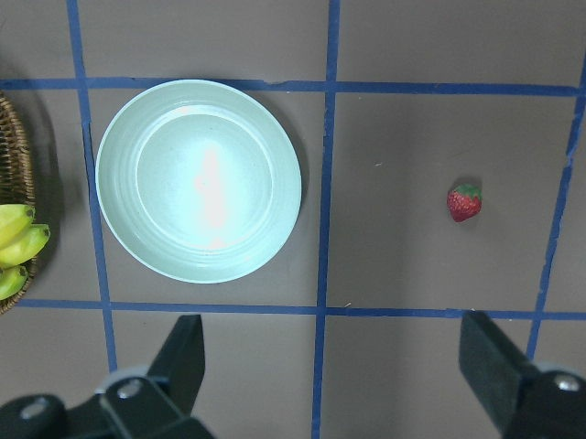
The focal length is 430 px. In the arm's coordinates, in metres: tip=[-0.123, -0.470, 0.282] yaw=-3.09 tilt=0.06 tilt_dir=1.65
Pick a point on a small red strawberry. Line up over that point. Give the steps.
Small red strawberry: pixel (464, 198)
Spot straight below the gripper: (317, 183)
Error right in the picture ≈ 0.141 m
Error up in the picture ≈ -0.013 m
Picture right, in the arm's axes = (cos(yaw), sin(yaw)) = (cos(-3.09), sin(-3.09)) = (-0.999, -0.052)
Picture up, in the arm's axes = (-sin(yaw), cos(yaw)) = (0.052, -0.999)
Move = error right × picture right + error up × picture up = 0.141 × (-0.999, -0.052) + (-0.013) × (0.052, -0.999) = (-0.142, 0.006) m
New position = tip + move = (-0.123, -0.470) + (-0.142, 0.006) = (-0.265, -0.464) m
Distance to move = √((-0.142)² + 0.006²) = 0.142 m
Lined up before the move (within 0.02 m)? 0.142 ≥ 0.02, so no
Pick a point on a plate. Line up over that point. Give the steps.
Plate: pixel (198, 177)
Spot straight below the gripper: (317, 183)
Error right in the picture ≈ -0.119 m
Error up in the picture ≈ 0.009 m
Picture right, in the arm's axes = (cos(yaw), sin(yaw)) = (cos(-3.09), sin(-3.09)) = (-0.999, -0.052)
Picture up, in the arm's axes = (-sin(yaw), cos(yaw)) = (0.052, -0.999)
Move = error right × picture right + error up × picture up = -0.119 × (-0.999, -0.052) + 0.009 × (0.052, -0.999) = (0.119, -0.003) m
New position = tip + move = (-0.123, -0.470) + (0.119, -0.003) = (-0.004, -0.473) m
Distance to move = √(0.119² + (-0.003)²) = 0.119 m
Lined up before the move (within 0.02 m)? 0.119 ≥ 0.02, so no
